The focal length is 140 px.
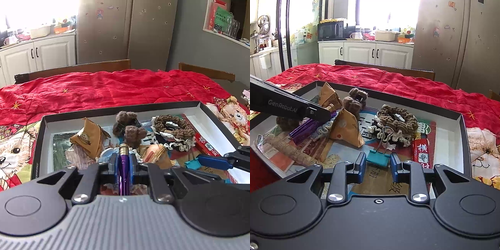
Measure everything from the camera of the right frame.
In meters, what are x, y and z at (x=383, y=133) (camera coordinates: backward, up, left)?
(-0.180, -0.011, -0.011)

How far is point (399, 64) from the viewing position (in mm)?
1541

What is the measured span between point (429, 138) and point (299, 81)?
16.67 inches

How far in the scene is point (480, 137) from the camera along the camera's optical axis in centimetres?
21.5

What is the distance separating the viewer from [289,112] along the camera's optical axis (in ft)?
0.36

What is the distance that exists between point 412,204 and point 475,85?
1363 mm

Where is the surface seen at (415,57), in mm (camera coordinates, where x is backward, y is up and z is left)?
(-1127, 589, -354)

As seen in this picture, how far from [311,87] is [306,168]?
0.881 feet

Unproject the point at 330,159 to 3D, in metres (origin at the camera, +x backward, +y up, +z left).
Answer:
(-0.177, -0.045, 0.057)

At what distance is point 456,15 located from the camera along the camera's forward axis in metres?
0.76

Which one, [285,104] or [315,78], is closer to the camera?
[285,104]

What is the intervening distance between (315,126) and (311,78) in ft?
0.98

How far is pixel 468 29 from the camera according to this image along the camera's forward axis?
0.79 meters

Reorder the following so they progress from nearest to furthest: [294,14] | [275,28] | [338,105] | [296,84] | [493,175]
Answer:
[493,175] < [338,105] < [296,84] < [294,14] < [275,28]

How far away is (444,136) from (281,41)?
1.92 m

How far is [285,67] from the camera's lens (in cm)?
151.5

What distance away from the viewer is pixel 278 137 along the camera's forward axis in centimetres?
20.0

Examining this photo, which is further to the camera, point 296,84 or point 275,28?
point 275,28

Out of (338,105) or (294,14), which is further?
(294,14)

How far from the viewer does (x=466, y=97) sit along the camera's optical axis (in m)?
0.37

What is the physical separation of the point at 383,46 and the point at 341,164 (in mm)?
1686

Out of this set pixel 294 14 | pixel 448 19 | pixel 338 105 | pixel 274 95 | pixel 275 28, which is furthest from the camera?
pixel 275 28

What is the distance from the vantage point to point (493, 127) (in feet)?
0.80
